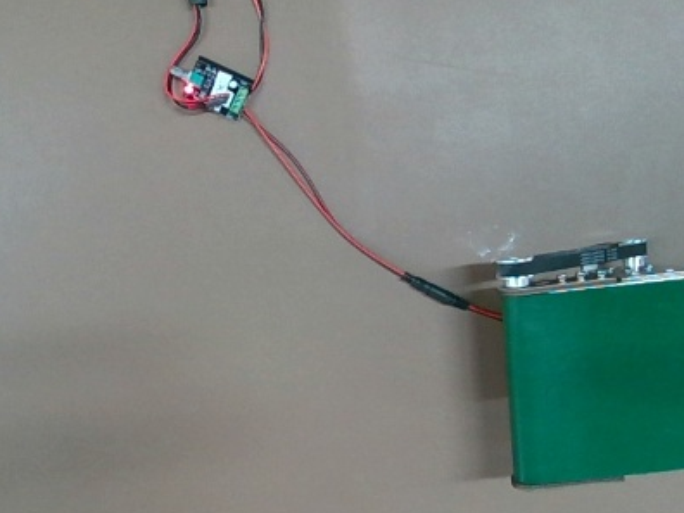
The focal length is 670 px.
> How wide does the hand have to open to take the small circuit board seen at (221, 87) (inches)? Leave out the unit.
2.0
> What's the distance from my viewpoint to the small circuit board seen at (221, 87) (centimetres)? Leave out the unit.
53.5
